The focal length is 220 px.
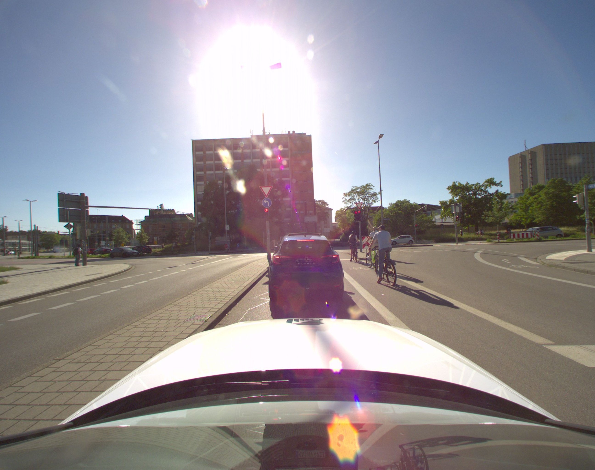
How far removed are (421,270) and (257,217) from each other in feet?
164

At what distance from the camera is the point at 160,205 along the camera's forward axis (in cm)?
2701

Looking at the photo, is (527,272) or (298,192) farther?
(298,192)

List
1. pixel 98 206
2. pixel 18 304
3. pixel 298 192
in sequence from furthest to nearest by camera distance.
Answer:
pixel 298 192 → pixel 98 206 → pixel 18 304

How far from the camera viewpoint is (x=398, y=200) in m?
46.1

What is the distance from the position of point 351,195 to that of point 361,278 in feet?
218

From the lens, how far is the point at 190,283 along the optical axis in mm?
7606

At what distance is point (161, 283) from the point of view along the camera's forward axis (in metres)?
7.94

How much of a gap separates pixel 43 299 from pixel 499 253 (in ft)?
67.1

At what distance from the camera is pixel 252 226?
51.1m

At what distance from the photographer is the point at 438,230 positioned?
55441 millimetres

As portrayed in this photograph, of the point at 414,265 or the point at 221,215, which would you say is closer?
the point at 414,265

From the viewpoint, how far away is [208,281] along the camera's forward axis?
7780 mm

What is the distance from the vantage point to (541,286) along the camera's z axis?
20.0 feet

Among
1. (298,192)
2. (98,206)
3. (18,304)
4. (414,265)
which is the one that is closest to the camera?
(18,304)

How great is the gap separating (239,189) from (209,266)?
1591 inches

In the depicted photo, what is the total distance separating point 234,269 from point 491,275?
1019 centimetres

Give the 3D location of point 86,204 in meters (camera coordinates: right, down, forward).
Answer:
(-19.17, -2.56, 19.82)

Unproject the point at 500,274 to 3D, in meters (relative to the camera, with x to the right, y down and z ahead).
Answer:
(7.06, 1.42, 7.89)

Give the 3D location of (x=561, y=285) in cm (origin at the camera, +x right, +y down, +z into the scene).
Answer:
(711, 140, 608)

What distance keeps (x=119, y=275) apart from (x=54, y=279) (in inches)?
121

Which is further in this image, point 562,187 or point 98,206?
point 562,187

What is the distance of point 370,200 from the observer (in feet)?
238
